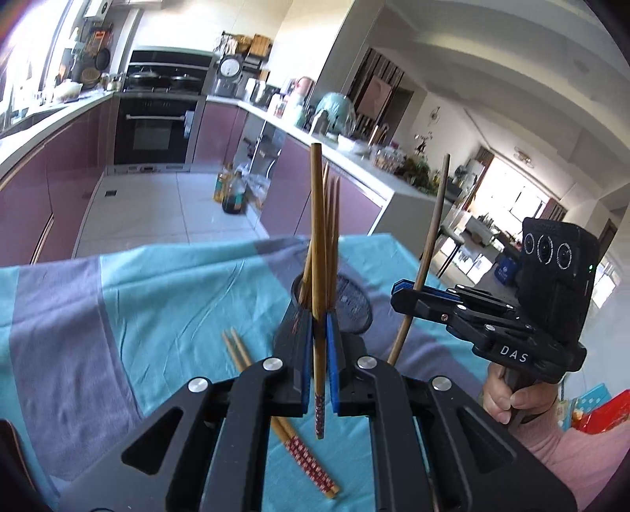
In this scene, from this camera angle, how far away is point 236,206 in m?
1.77

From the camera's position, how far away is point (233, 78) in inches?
73.83

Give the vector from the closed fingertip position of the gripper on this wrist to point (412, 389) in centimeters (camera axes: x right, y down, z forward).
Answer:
(3.3, 1.1, -6.1)

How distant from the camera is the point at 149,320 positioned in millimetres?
220

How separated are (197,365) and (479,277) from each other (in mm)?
4225

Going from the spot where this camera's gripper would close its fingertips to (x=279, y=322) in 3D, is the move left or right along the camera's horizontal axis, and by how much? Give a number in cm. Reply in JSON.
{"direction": "left", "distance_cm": 4.8}

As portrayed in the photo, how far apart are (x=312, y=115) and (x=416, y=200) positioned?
0.95m

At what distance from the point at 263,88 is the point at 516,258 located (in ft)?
13.97

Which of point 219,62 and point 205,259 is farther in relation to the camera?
point 219,62

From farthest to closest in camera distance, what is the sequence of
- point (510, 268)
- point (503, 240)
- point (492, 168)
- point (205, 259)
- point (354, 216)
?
point (492, 168) > point (503, 240) > point (510, 268) > point (354, 216) > point (205, 259)

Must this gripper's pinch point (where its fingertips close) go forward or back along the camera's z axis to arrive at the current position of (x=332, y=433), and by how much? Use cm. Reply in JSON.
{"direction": "forward", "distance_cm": 7.4}

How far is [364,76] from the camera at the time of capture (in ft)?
9.38

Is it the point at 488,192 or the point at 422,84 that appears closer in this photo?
the point at 422,84

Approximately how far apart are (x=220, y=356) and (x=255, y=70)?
2.87m

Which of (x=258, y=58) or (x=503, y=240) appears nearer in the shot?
(x=258, y=58)

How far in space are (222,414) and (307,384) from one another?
0.03 m

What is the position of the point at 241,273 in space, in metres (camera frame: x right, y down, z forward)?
(-0.109, 0.026, 0.339)

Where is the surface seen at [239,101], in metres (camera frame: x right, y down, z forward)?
(-0.700, -1.391, 1.800)

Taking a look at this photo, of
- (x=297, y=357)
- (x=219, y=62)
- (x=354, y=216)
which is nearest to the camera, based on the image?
(x=297, y=357)

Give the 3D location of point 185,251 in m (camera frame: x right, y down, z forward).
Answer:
(-0.190, -0.006, 0.314)

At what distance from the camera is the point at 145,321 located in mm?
216

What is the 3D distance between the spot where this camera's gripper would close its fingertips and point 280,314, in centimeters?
19.2

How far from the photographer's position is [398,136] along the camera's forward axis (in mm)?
3931

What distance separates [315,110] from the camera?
5.173 ft

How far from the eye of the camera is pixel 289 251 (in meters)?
0.42

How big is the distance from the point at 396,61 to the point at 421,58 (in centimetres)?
58.0

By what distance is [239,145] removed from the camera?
1.93 metres
